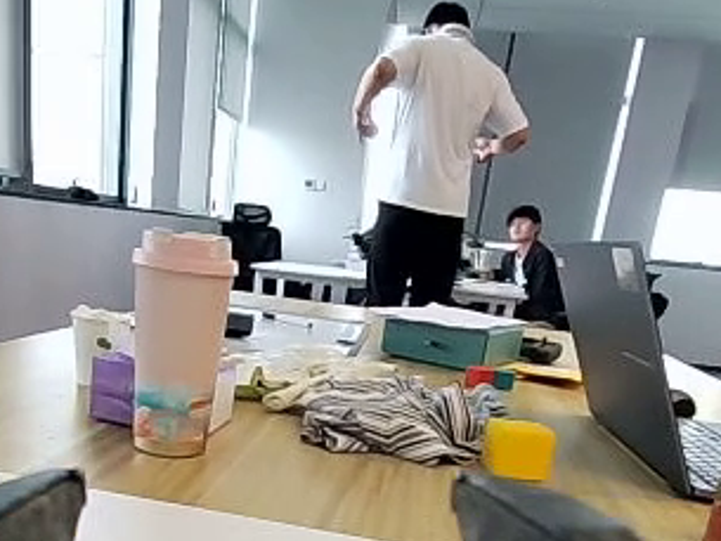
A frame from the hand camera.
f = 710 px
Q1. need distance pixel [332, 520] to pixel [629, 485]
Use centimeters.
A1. 31.9

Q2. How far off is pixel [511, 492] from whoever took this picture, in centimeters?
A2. 8.4

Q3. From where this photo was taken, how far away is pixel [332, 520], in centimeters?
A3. 46.4

